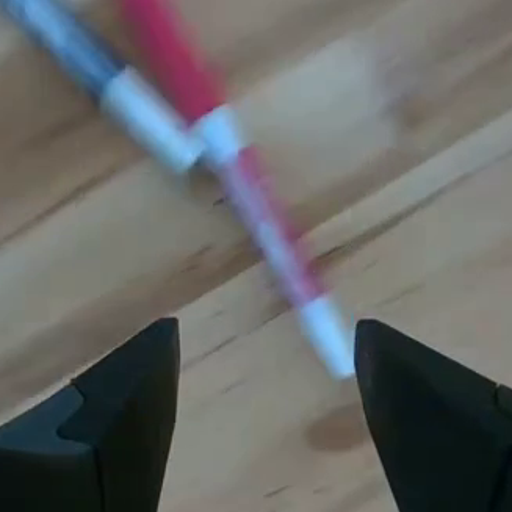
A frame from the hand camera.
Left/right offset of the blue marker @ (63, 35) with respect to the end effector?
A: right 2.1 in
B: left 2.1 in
B
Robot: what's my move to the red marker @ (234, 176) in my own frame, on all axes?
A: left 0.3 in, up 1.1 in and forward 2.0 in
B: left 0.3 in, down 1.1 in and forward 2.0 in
A
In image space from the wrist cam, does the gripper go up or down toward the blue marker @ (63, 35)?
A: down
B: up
B
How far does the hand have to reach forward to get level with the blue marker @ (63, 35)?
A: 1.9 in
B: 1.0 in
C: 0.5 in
A
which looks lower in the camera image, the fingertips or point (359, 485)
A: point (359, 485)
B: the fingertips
A
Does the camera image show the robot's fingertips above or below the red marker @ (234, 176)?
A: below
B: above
A
